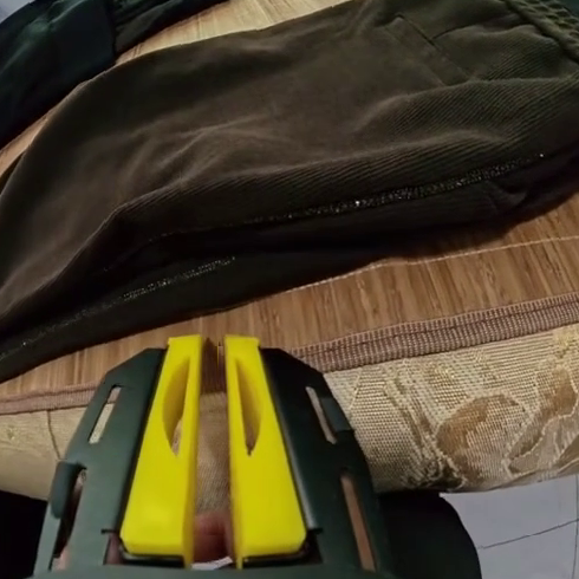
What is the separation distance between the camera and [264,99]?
0.795ft

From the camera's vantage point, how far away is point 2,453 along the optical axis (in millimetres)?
195

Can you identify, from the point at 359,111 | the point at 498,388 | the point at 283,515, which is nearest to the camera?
the point at 283,515

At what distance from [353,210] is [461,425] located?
120mm

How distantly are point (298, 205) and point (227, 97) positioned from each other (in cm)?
16.1

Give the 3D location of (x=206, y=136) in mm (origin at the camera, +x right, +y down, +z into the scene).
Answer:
(-56, -115, 229)

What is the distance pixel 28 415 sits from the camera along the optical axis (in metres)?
0.191

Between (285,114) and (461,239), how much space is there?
0.474ft

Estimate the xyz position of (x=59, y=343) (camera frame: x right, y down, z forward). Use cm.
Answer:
(-17.0, 3.4, 20.3)

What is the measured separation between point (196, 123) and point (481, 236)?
0.734ft

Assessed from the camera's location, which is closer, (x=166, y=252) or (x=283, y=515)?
(x=283, y=515)

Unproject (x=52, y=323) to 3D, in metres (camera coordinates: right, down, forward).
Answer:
(-0.178, 0.019, 0.206)

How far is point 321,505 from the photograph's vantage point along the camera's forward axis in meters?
0.062

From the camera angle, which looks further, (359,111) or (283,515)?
(359,111)

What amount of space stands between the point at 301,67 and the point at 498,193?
187 mm

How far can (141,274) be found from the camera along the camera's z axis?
0.655ft

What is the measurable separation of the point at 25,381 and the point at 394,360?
27.2cm

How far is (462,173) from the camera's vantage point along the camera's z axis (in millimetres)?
151

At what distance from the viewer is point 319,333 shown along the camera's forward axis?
0.583 feet

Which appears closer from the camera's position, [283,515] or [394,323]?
[283,515]

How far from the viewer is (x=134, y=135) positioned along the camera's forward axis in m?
0.267

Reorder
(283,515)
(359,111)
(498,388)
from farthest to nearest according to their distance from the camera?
1. (359,111)
2. (498,388)
3. (283,515)

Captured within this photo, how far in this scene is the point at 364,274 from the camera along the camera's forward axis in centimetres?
18.5
